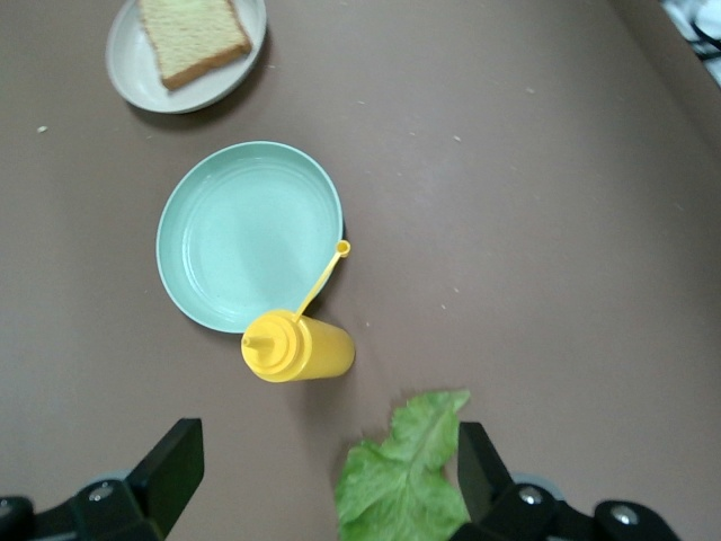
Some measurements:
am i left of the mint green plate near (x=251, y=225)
No
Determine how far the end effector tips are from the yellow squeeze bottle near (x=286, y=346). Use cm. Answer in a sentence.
The straight-line distance between the gripper tips and the yellow squeeze bottle near (x=286, y=346) is 11.4 centimeters.
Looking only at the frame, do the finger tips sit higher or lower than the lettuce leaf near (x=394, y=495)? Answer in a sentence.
In the frame, the finger tips appear higher than the lettuce leaf near (x=394, y=495).
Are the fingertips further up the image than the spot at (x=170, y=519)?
Yes.
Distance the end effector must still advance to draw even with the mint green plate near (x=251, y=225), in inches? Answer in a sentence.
Moving straight along its axis, the tool tip reaches the level of the mint green plate near (x=251, y=225) after 11.9 inches.
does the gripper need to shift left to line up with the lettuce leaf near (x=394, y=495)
No
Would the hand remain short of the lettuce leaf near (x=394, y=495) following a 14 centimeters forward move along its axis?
Yes
